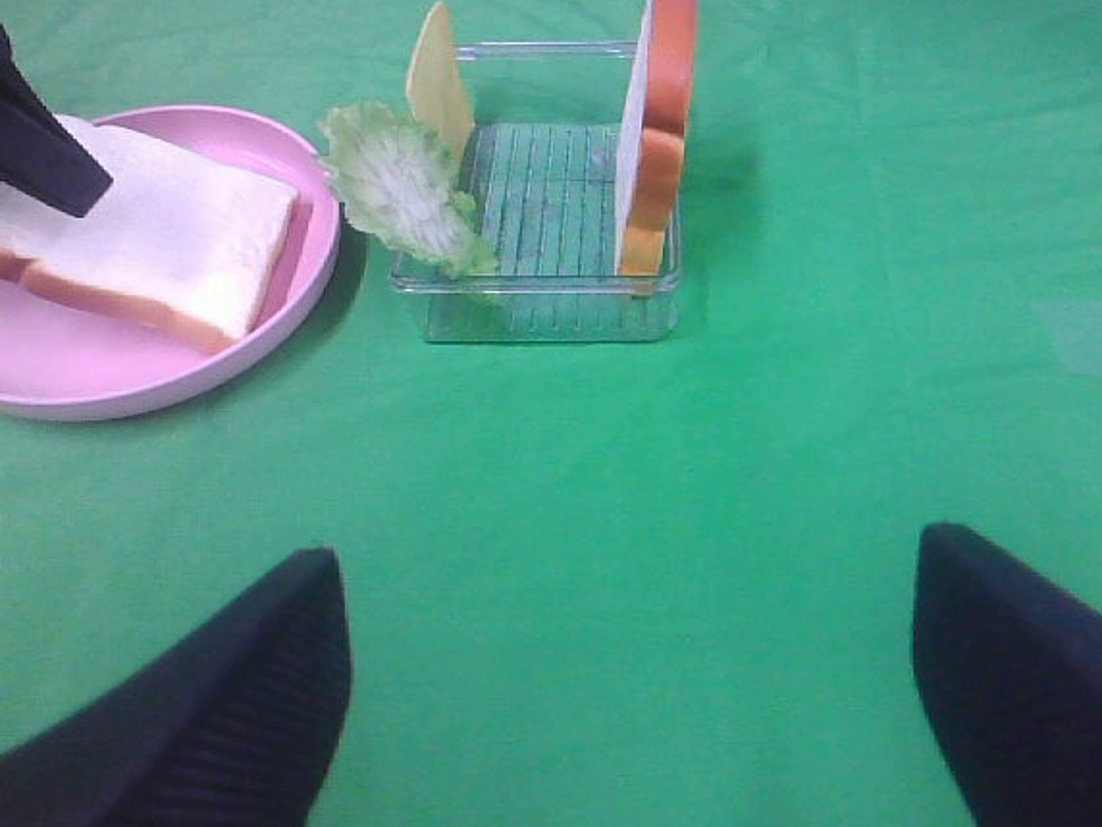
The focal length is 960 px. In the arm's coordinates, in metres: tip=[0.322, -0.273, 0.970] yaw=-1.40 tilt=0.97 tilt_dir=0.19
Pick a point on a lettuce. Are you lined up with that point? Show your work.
Lettuce: at (392, 166)
Where the gripper would land if it went straight down: below the image
Error right in the image ~ -0.103 m
Error up in the image ~ 0.285 m
Image right, in the arm's axes = (cos(yaw), sin(yaw)) = (cos(-1.40), sin(-1.40)) = (0.170, -0.985)
Image up, in the arm's axes = (-sin(yaw), cos(yaw)) = (0.985, 0.170)
Move = error right * image right + error up * image up = -0.103 * (0.170, -0.985) + 0.285 * (0.985, 0.170) = (0.263, 0.150) m
Target = tip + move = (0.322, -0.273) + (0.263, 0.150) = (0.585, -0.123) m
Distance to move = sqrt(0.263**2 + 0.150**2) = 0.303 m
Lined up (within 0.02 m)? 0.303 >= 0.02, so no
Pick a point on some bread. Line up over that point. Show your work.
Bread: at (174, 253)
Where the gripper would land if it went straight down: below the image
Error right in the image ~ -0.213 m
Error up in the image ~ 0.266 m
Image right, in the arm's axes = (cos(yaw), sin(yaw)) = (cos(-1.40), sin(-1.40)) = (0.170, -0.985)
Image up, in the arm's axes = (-sin(yaw), cos(yaw)) = (0.985, 0.170)
Move = error right * image right + error up * image up = -0.213 * (0.170, -0.985) + 0.266 * (0.985, 0.170) = (0.226, 0.255) m
Target = tip + move = (0.322, -0.273) + (0.226, 0.255) = (0.548, -0.018) m
Distance to move = sqrt(0.226**2 + 0.255**2) = 0.341 m
Already lined up (within 0.02 m)? 0.341 >= 0.02, so no
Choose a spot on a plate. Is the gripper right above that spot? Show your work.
Plate: at (70, 363)
Where the gripper would land if it went straight down: below the image
Error right in the image ~ -0.255 m
Error up in the image ~ 0.215 m
Image right, in the arm's axes = (cos(yaw), sin(yaw)) = (cos(-1.40), sin(-1.40)) = (0.170, -0.985)
Image up, in the arm's axes = (-sin(yaw), cos(yaw)) = (0.985, 0.170)
Move = error right * image right + error up * image up = -0.255 * (0.170, -0.985) + 0.215 * (0.985, 0.170) = (0.168, 0.288) m
Target = tip + move = (0.322, -0.273) + (0.168, 0.288) = (0.490, 0.015) m
Distance to move = sqrt(0.168**2 + 0.288**2) = 0.333 m
Lined up (within 0.02 m)? 0.333 >= 0.02, so no
